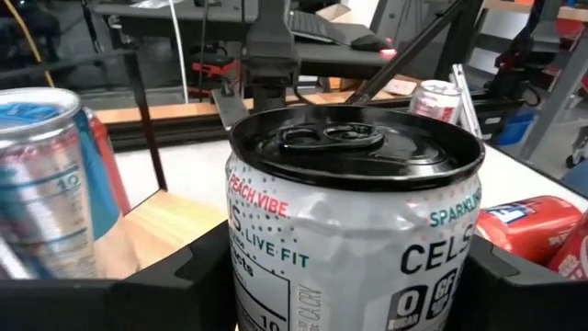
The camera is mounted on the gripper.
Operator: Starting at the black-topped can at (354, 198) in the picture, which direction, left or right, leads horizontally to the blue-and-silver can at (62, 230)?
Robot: Left.
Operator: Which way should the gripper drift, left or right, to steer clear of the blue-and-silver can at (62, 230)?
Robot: Right.
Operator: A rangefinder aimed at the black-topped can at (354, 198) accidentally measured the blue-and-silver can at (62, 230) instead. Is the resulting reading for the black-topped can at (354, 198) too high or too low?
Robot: Too high.
